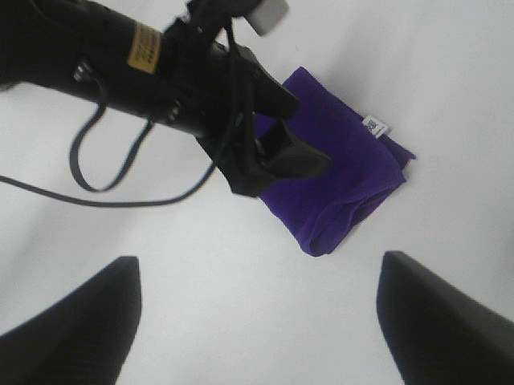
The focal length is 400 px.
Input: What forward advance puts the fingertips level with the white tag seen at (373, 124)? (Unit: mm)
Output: 290
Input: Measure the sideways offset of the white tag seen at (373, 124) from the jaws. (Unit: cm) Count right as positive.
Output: 12.2
